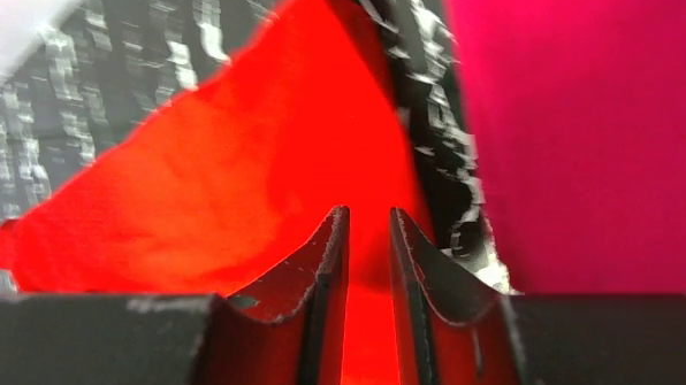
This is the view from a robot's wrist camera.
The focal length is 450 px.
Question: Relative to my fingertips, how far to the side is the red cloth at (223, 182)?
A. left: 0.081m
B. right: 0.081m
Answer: A.

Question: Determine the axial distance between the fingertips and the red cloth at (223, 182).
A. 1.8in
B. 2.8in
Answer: B.

